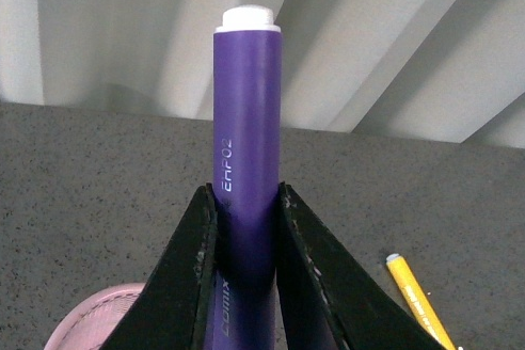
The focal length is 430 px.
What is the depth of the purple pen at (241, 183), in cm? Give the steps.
Real size ~ 1.4 cm
Edges: (214, 183), (278, 185)
Size in pixels = sqrt((278 - 214)**2 + (185 - 183)**2) = 64 px
Distance from the camera = focal length * real size / size in pixels = 430 * 1.4 / 64 = 9.4 cm
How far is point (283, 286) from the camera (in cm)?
9.4
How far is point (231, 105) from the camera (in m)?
0.09
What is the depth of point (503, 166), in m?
0.55
